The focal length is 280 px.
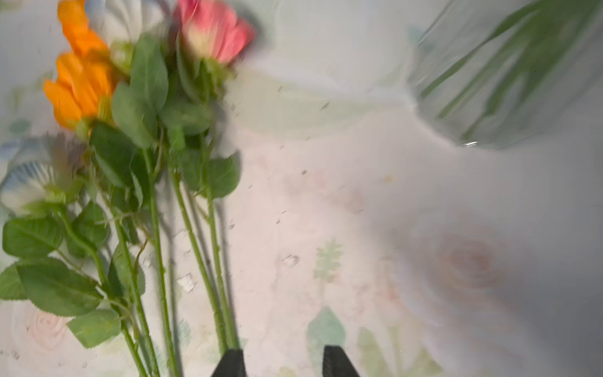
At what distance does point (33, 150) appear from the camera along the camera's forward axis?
0.210 metres

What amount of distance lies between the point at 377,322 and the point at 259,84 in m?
0.228

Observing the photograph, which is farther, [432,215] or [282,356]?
[432,215]

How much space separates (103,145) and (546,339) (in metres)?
0.377

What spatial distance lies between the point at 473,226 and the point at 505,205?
32mm

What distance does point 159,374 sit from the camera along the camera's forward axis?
8.53 inches

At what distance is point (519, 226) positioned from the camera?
243mm

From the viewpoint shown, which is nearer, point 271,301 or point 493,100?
point 493,100

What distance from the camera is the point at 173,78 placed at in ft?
0.743

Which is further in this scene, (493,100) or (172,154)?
(172,154)

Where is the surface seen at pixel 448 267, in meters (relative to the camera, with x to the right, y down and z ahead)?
(0.118, 0.061, 0.236)

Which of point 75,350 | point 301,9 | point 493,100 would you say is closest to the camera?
point 493,100

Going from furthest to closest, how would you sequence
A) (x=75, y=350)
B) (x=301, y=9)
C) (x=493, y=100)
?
(x=301, y=9), (x=75, y=350), (x=493, y=100)

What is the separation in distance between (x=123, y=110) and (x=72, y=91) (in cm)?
7.4

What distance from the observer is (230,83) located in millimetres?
280

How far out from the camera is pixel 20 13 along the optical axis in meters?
0.310

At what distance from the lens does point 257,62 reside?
0.285m

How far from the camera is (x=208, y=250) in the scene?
241 mm

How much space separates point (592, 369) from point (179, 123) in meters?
0.355

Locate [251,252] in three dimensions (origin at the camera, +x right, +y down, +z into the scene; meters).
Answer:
(-0.045, 0.053, 0.241)

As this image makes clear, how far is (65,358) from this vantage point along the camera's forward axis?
22.3cm

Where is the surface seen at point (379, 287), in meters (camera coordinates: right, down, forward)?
(0.063, 0.076, 0.233)

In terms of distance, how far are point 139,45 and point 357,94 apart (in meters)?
0.191
